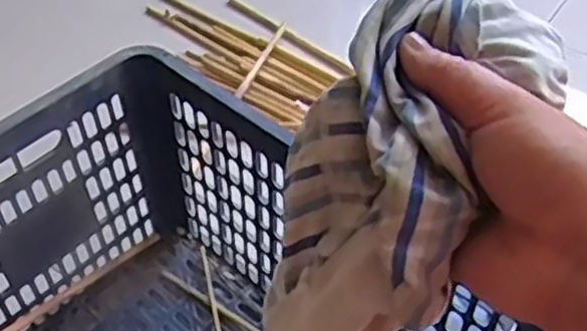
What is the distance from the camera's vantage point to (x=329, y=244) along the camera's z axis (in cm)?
30.7

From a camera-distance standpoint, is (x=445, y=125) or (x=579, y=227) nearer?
(x=579, y=227)

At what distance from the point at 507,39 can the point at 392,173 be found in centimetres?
7.4

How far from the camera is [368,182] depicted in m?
0.298

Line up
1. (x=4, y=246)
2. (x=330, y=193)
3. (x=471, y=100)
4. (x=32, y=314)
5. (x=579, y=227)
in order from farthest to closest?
(x=32, y=314) > (x=4, y=246) > (x=330, y=193) > (x=471, y=100) > (x=579, y=227)

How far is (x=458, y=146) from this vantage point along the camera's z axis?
10.93 inches

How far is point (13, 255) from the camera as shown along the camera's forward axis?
2.369 ft

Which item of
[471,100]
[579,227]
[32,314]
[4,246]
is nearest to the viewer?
[579,227]

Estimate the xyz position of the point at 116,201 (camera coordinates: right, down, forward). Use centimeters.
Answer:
(-19.2, 3.9, 79.7)

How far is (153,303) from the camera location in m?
0.835

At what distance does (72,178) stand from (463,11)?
0.526 metres

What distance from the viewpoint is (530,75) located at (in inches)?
11.01

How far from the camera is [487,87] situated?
0.888ft

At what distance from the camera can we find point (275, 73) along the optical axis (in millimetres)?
1097

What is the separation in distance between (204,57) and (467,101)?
892 mm

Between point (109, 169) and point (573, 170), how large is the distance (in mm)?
596

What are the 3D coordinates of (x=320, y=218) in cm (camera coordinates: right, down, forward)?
(1.2, 2.3, 31.7)

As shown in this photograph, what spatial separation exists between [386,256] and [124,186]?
57.1 centimetres

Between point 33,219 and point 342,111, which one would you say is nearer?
point 342,111

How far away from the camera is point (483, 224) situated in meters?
0.276

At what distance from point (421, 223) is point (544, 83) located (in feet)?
0.246

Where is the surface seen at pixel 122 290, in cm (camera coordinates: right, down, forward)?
(-19.7, 14.4, 84.4)
